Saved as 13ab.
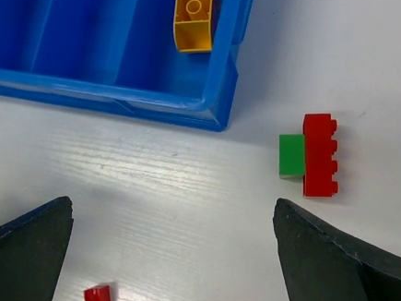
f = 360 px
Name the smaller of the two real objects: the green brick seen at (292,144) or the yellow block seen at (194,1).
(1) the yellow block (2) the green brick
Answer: 2
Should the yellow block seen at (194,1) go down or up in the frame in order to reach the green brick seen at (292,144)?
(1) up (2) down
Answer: 2
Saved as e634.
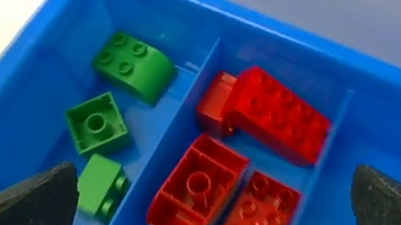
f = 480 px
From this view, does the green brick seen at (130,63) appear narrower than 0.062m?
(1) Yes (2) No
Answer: 1
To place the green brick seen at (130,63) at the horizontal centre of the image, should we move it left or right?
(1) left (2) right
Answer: 2
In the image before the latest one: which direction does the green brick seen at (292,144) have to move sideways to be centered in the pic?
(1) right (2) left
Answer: 2
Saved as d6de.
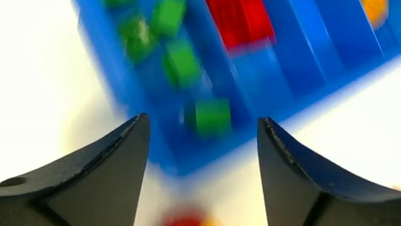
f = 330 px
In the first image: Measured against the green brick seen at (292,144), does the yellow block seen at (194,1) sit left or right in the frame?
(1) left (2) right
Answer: 1
